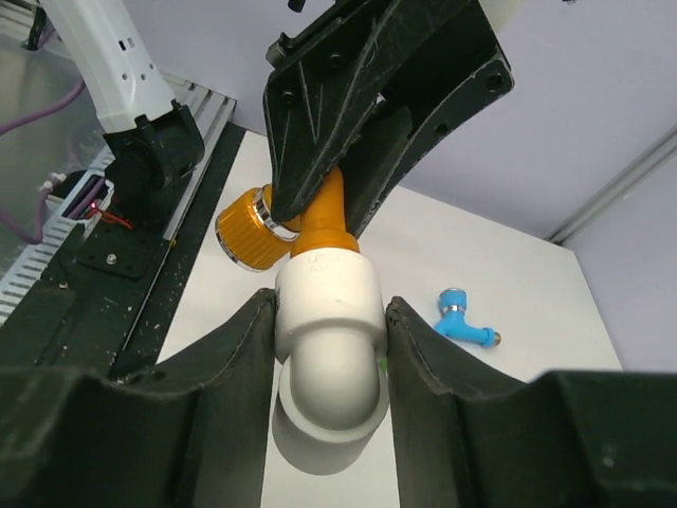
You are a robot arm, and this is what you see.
So how far away from us is pixel (x=312, y=120) in this picture (inches)? Format: JSON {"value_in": 7.1}
I need the actual distance from pixel (x=589, y=168) to pixel (x=637, y=93), not the on-screen one. Report lengths in inches. Format: JSON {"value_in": 5.8}
I need the actual distance from pixel (x=179, y=330) to pixel (x=89, y=277), not the on-screen one. Report lengths in inches. Format: JSON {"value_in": 4.3}
Let me know the depth of pixel (x=589, y=168). Report lengths in inches. Format: JSON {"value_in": 30.3}
depth from camera for pixel (x=179, y=330)
Report lengths in inches. Format: JSON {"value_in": 17.3}
